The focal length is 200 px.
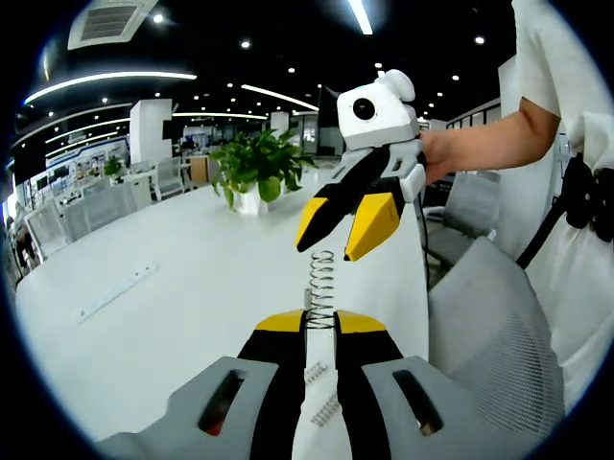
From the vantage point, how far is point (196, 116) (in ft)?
16.517

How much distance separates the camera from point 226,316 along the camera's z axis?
0.292m

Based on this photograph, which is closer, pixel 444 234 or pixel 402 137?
pixel 402 137

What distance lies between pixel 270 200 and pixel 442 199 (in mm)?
2591

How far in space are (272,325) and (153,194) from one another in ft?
10.970

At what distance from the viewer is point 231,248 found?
1.616 ft

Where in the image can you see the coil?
(321, 282)

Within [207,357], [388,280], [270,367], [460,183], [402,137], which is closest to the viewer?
[270,367]

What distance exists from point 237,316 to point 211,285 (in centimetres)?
10.6

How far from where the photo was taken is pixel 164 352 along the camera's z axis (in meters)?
0.196

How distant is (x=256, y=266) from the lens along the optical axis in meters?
0.431

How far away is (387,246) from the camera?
53.6 cm

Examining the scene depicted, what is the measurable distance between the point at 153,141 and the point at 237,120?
8.918 ft

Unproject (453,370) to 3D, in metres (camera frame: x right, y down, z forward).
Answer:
(0.196, 0.207, 0.181)

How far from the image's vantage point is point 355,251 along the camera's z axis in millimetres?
123

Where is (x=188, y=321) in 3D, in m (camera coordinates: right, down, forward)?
(-0.213, 0.162, 0.264)

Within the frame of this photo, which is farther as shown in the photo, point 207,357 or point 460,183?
point 460,183

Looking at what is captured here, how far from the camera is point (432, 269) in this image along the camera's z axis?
1416mm
